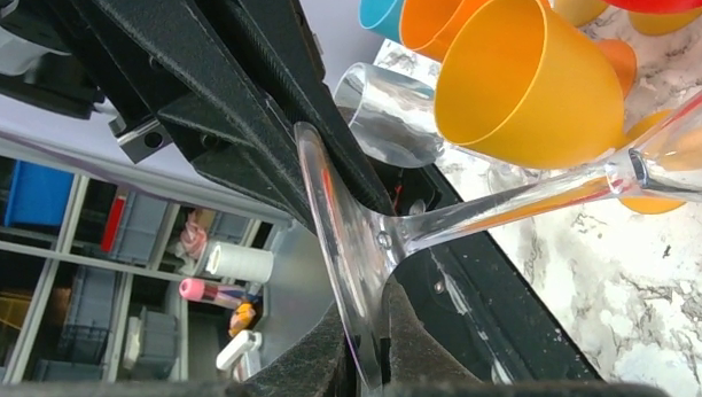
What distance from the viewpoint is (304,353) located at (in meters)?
0.090

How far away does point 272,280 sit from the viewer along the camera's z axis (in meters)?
0.954

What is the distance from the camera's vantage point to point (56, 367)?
83.54 inches

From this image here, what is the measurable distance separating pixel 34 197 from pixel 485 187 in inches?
91.36

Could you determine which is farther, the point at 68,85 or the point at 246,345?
the point at 246,345

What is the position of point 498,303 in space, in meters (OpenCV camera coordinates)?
(0.131, 0.093, 0.427)

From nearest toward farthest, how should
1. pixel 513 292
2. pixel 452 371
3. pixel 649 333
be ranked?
1. pixel 452 371
2. pixel 649 333
3. pixel 513 292

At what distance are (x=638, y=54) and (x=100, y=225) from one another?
8.177 ft

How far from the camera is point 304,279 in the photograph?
82.5 cm

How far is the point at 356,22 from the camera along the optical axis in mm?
815

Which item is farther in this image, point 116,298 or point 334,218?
point 116,298

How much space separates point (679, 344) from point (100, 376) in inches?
93.20

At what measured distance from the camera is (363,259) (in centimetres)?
11.7

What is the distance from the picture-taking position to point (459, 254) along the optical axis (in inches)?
19.44

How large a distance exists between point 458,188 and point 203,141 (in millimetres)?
386

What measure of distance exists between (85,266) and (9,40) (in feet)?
7.917

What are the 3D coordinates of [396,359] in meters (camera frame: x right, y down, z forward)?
(0.008, 0.028, 0.084)

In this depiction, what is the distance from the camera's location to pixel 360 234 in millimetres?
121

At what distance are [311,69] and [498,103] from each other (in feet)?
0.659

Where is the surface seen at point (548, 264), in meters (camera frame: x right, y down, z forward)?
(0.161, 0.054, 0.389)

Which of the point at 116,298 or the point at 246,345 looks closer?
the point at 246,345

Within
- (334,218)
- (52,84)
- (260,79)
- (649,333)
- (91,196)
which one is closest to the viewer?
(334,218)

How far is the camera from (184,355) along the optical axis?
2.387m
